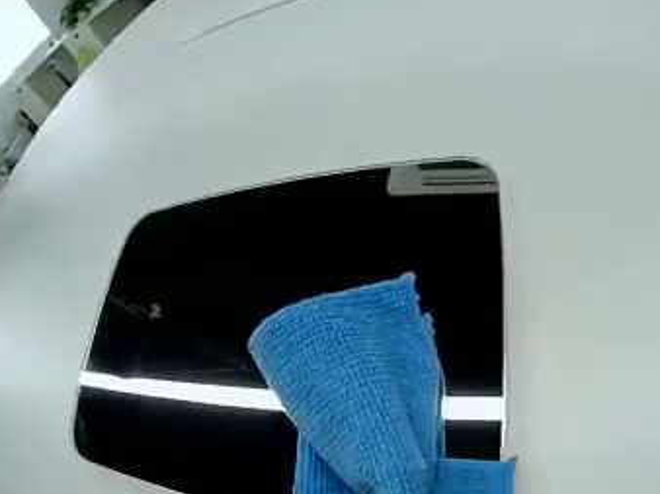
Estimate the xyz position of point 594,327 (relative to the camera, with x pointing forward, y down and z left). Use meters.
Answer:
(0.127, 0.026, -0.097)

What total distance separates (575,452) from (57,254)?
0.399m

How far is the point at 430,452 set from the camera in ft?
0.326

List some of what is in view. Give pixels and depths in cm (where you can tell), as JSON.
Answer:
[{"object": "blue cleaning cloth", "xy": [364, 385], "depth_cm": 10.6}, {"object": "dark mirror", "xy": [204, 323]}]

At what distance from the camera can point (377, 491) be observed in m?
0.088

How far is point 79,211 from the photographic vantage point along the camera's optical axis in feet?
1.111

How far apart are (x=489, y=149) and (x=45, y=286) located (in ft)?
1.160

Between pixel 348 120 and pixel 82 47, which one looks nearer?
pixel 348 120

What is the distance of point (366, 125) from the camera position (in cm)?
23.2

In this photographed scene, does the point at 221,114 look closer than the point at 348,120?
No

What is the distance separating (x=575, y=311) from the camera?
13.3 centimetres

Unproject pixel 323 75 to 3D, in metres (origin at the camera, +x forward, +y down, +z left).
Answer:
(0.286, -0.128, 0.008)

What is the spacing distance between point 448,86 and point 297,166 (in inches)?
3.99

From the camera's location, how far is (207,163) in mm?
276

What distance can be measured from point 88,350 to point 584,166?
29.4 cm

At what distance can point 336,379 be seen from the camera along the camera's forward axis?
0.110 meters

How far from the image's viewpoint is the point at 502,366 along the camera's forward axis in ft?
0.419

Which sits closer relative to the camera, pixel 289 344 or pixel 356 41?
pixel 289 344
